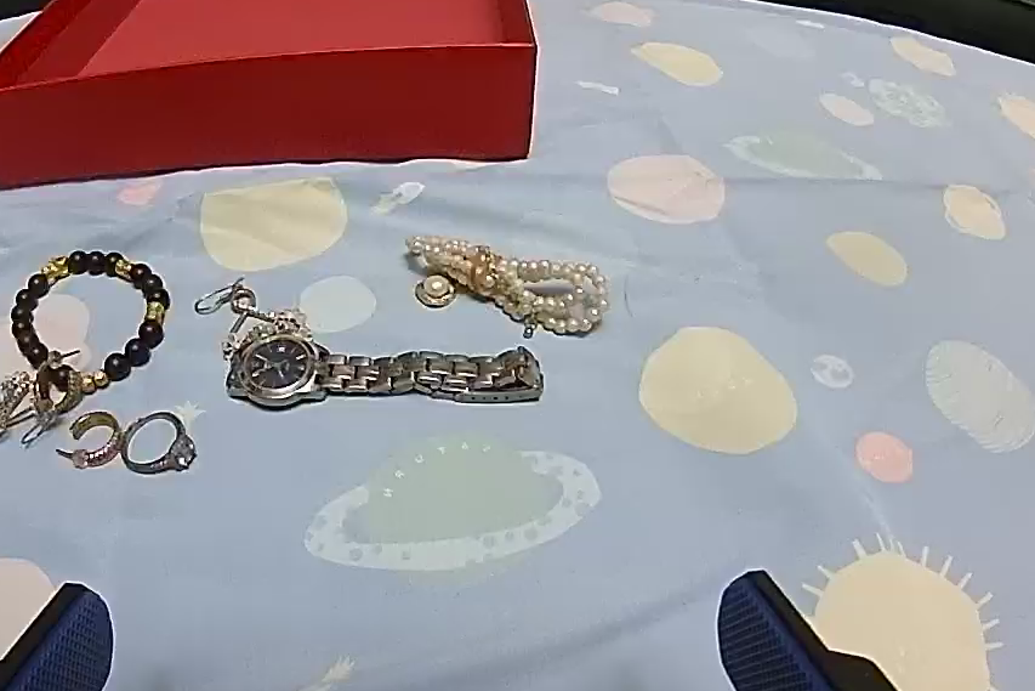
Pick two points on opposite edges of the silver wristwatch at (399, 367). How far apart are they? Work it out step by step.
True span ≈ 9.2 cm
Endpoints: (229, 367), (540, 367)
Span in the image = 540 - 229 = 311 px
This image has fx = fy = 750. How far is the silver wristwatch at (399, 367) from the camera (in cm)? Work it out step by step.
Depth = focal length * true span / span in the image = 750 * 9.2 / 311 = 22.2 cm
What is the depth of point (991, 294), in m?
0.23
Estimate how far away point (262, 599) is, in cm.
17.2
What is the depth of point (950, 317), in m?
0.22
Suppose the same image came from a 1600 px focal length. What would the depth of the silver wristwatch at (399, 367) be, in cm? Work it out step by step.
Depth = focal length * true span / span in the image = 1600 * 9.2 / 311 = 47.3 cm
